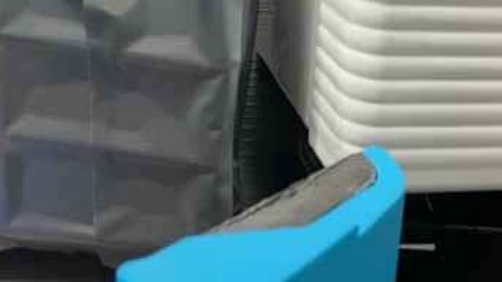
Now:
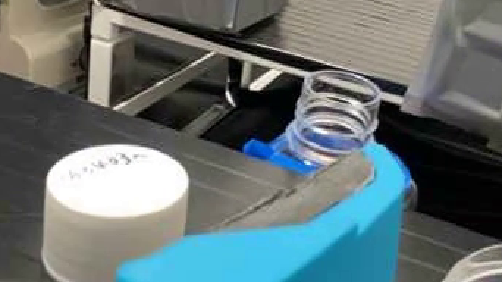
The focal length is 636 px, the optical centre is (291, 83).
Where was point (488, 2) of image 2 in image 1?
[25, 90]
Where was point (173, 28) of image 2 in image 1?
out of view
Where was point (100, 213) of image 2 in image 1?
out of view
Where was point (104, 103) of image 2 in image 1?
out of view
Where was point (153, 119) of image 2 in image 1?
out of view
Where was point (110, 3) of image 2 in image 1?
out of view
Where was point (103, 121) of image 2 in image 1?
out of view
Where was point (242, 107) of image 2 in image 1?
out of view
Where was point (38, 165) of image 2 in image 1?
out of view
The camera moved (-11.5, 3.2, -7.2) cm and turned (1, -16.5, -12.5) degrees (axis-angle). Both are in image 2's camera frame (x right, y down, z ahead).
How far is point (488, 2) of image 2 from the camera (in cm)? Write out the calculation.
Match in image 1: (25, 90)
Lens distortion: small
With the camera's turn undone = (25, 90) rotated by (-1, 16.5, 12.5) degrees = (224, 66)
Disparity in x = 224 - 488 = -264 px
Pixels from centre = 224 - 291 = -67 px
Depth = (focal length * move right - pixels from centre * move ahead) / disparity = (636 * (-11.5) - (-67) * (-7.2)) / (-264) = (-7314 - 482.4) / (-264) = -7796.4 / (-264) = 29.5 cm
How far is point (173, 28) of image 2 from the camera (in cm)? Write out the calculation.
Match in image 1: out of view, so can't triangulate
Depth by eye: about 39.9 cm
